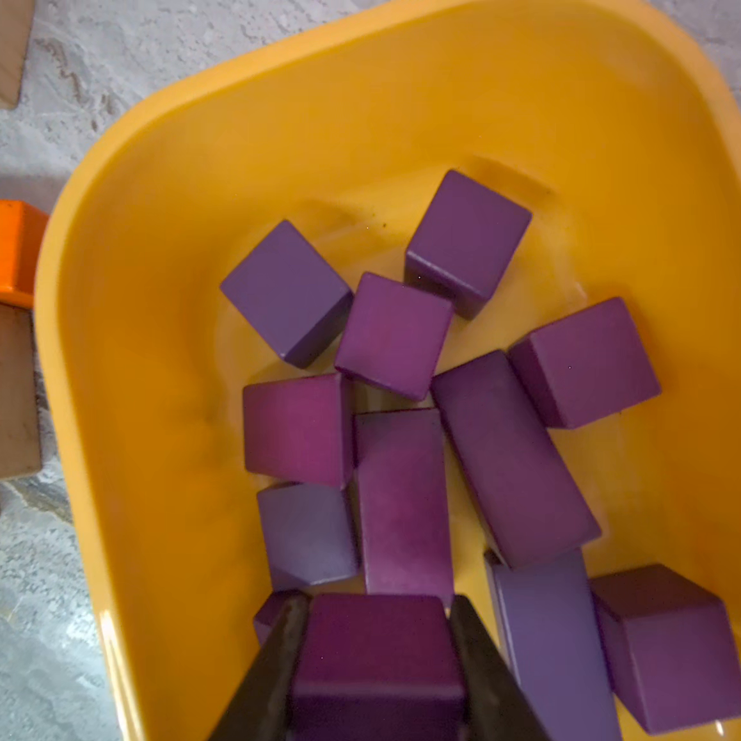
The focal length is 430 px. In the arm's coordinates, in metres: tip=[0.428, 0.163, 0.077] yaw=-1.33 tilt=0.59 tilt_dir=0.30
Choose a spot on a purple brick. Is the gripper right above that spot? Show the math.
Purple brick: pixel (539, 521)
Spot straight below the gripper: (373, 622)
Error right in the picture ≈ 0.048 m
Error up in the picture ≈ 0.015 m
Picture right, in the arm's axes = (cos(yaw), sin(yaw)) = (cos(-1.33), sin(-1.33)) = (0.238, -0.971)
Picture up, in the arm's axes = (-sin(yaw), cos(yaw)) = (0.971, 0.238)
Move = error right * picture right + error up * picture up = 0.048 * (0.238, -0.971) + 0.015 * (0.971, 0.238) = (0.026, -0.043) m
New position = tip + move = (0.428, 0.163) + (0.026, -0.043) = (0.454, 0.120) m
Distance to move = sqrt(0.026^2 + (-0.043)^2) = 0.050 m
Lined up (within 0.02 m)? 0.050 >= 0.02, so no
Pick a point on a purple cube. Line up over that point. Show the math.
Purple cube: pixel (667, 635)
Spot straight below the gripper: (373, 622)
Error right in the picture ≈ 0.080 m
Error up in the picture ≈ -0.011 m
Picture right, in the arm's axes = (cos(yaw), sin(yaw)) = (cos(-1.33), sin(-1.33)) = (0.238, -0.971)
Picture up, in the arm's axes = (-sin(yaw), cos(yaw)) = (0.971, 0.238)
Move = error right * picture right + error up * picture up = 0.080 * (0.238, -0.971) + (-0.011) * (0.971, 0.238) = (0.008, -0.080) m
New position = tip + move = (0.428, 0.163) + (0.008, -0.080) = (0.436, 0.083) m
Distance to move = sqrt(0.008^2 + (-0.080)^2) = 0.080 m
Lined up before moving (within 0.02 m)? 0.080 >= 0.02, so no
